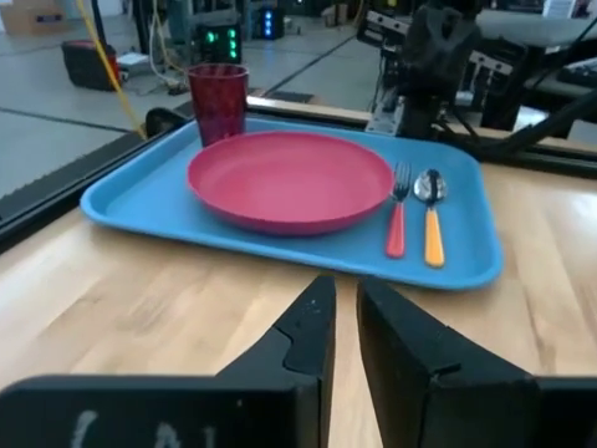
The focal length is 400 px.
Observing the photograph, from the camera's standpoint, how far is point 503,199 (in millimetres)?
529

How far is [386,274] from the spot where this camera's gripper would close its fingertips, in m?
0.255

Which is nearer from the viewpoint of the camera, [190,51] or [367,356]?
[367,356]

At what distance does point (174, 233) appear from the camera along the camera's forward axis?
397mm

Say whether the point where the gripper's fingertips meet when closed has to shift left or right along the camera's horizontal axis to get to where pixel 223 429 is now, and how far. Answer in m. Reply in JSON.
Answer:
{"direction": "left", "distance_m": 0.020}

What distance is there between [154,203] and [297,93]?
3453 mm

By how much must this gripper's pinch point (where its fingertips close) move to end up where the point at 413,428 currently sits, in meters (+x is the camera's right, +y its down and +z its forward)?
(0.006, 0.013, -0.045)

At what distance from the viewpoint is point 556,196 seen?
21.34 inches

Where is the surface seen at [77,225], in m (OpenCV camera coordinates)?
(-0.241, 0.002, 0.443)

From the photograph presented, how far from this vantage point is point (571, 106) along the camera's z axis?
22.21 inches

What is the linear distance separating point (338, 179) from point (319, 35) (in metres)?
6.034

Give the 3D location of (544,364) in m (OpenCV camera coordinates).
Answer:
(0.190, 0.108, 0.304)

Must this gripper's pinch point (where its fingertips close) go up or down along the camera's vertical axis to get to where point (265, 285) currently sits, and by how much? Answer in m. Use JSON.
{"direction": "down", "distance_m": 0.037}

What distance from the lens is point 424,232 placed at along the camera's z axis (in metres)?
0.453

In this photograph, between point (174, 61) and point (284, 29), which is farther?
point (284, 29)

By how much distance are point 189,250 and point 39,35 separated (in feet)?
20.017

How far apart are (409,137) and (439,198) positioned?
7.01 inches

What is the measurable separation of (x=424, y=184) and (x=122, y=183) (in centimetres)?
38.3

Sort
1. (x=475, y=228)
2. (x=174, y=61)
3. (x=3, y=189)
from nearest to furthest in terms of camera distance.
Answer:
(x=475, y=228)
(x=3, y=189)
(x=174, y=61)

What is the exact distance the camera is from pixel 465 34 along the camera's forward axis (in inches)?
16.68

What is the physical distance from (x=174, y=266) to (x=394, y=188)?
11.53 inches

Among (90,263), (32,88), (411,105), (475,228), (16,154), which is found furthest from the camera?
(32,88)

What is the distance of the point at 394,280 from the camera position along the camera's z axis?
1.171ft

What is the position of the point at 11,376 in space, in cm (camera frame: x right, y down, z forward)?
(-20.1, 10.7, 28.3)

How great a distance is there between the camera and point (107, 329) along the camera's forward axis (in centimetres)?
32.3

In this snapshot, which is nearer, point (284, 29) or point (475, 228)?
point (475, 228)

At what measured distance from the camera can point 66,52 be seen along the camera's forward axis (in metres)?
3.871
